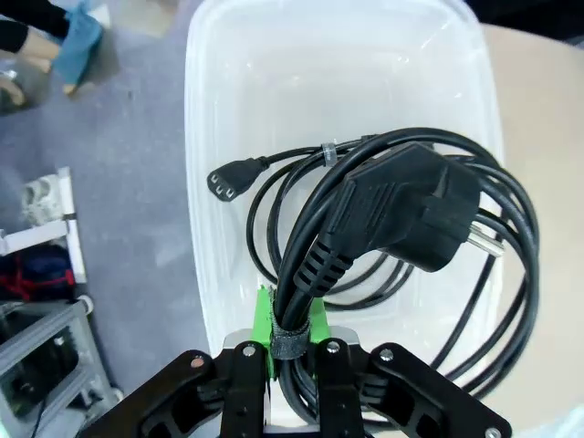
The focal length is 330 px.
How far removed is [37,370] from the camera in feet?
3.03

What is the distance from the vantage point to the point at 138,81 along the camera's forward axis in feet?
3.66

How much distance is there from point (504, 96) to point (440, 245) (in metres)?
0.30

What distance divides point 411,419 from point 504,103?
354 mm

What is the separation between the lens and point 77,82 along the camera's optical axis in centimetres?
111.8

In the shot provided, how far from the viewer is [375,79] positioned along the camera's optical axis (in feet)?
0.95

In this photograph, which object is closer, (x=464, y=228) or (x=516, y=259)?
(x=464, y=228)

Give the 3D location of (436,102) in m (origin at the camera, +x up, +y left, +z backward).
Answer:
(0.111, -0.133, -0.268)

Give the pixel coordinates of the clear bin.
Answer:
[205, 109]

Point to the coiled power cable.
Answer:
(401, 210)

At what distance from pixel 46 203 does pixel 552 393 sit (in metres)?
1.68

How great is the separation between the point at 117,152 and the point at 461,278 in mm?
1250

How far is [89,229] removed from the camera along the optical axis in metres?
1.21

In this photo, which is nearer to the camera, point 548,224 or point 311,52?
point 311,52

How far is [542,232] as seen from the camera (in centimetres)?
32.1

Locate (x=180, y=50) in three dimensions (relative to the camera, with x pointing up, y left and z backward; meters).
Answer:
(0.666, 0.423, -1.096)

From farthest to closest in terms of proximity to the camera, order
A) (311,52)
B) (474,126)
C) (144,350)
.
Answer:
(144,350) → (311,52) → (474,126)

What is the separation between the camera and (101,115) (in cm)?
113.8

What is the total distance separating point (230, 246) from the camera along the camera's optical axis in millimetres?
304
